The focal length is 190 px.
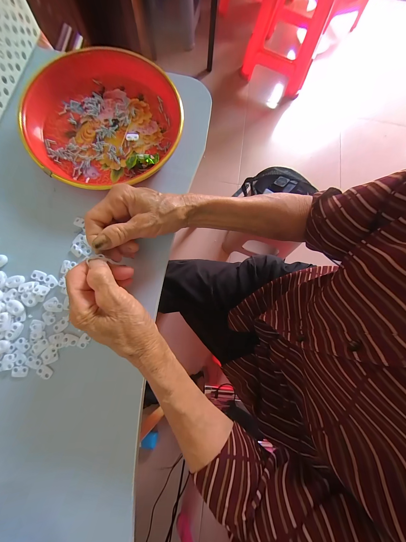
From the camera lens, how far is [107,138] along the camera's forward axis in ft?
0.927

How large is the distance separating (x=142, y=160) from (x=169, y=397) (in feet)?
0.982

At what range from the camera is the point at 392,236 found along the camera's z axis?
0.196m

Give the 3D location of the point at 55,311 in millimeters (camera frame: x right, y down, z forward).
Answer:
(-190, 52, 246)

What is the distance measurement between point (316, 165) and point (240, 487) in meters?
2.038

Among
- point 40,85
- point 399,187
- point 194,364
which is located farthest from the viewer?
point 194,364

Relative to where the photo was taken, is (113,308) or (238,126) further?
(238,126)

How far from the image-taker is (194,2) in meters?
1.098

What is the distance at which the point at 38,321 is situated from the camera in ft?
0.794

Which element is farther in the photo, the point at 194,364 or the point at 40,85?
the point at 194,364

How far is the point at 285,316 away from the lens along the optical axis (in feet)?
1.010

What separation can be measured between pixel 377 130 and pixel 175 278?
1884 millimetres

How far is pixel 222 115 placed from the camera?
1216 millimetres

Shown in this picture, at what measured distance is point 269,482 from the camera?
0.192m

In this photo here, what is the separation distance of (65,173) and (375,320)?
16.54 inches

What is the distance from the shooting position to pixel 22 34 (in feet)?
0.902

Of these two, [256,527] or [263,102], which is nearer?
[256,527]

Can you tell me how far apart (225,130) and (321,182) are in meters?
0.973

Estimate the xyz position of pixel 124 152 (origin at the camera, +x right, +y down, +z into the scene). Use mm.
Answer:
(-117, -176, 283)

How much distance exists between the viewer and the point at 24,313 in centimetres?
24.3

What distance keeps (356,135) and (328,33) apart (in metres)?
0.744

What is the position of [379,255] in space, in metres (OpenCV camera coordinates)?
(0.180, -0.016, 0.194)

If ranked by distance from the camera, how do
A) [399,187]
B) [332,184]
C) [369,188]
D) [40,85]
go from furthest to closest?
1. [332,184]
2. [40,85]
3. [369,188]
4. [399,187]
